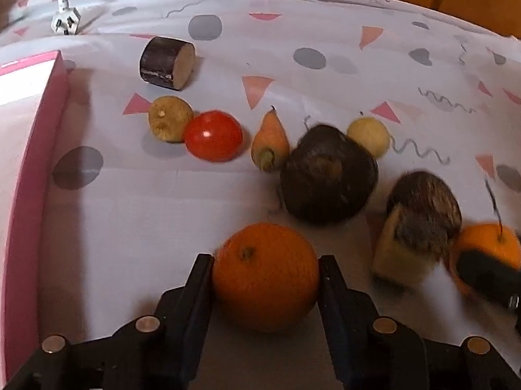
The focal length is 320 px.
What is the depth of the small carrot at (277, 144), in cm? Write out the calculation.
Physical span ≈ 2.0 cm
Endpoints: (256, 134), (290, 150)
Span in pixels = sqrt((290 - 256)^2 + (150 - 134)^2) = 38 px
Distance = focal length * physical span / span in pixels = 320 * 2.0 / 38 = 16.8 cm
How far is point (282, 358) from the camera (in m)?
0.107
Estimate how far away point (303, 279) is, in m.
0.101
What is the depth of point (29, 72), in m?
0.179
